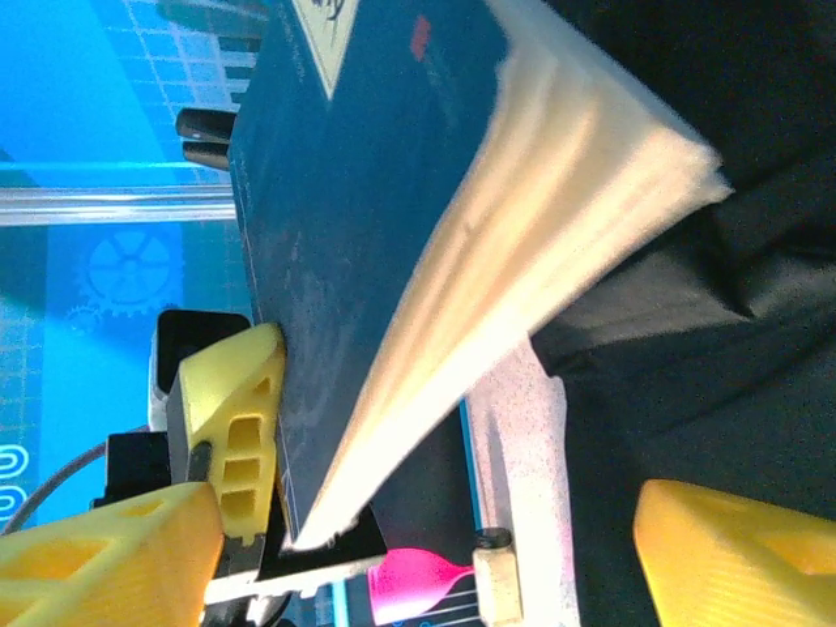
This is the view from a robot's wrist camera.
How far apart are the fingertips and the blue cover near (x=367, y=196) (millimeters)?
59

Does the backpack near (x=732, y=261) appear on the left or right relative to the tool tip?
right

Along the approach vector, what's the offset from the TCP to the backpack near (x=732, y=261) (millimeters)?
106

